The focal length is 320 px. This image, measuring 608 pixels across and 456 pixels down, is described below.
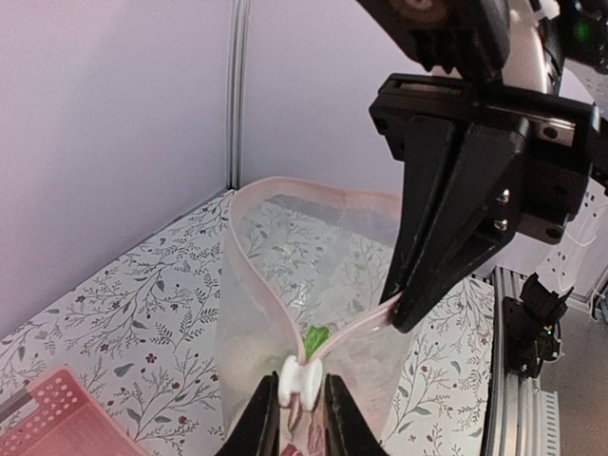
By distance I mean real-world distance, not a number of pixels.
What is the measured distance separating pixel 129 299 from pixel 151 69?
0.425 m

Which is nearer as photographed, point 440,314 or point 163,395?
point 163,395

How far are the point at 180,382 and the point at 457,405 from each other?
0.397 metres

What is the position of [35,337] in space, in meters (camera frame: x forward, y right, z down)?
(0.383, -0.434, 0.186)

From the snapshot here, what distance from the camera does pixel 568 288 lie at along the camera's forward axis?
378 millimetres

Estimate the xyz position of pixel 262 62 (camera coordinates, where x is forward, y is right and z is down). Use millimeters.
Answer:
(713, -93, -390)

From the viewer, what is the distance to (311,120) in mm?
731

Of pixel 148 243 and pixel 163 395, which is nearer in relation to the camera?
pixel 163 395

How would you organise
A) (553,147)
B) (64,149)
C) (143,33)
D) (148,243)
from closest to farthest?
(553,147)
(64,149)
(143,33)
(148,243)

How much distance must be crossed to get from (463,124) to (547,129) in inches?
1.37

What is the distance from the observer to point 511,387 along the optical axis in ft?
1.328

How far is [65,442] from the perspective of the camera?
26.7cm

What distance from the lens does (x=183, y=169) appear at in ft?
2.356

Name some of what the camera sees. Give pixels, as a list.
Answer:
- pink-tinted zipper [252, 275]

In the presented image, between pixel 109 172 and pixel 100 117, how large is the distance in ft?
0.354

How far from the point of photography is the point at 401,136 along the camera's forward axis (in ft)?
0.455

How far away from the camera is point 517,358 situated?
1.444 feet

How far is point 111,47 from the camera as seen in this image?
0.425 m
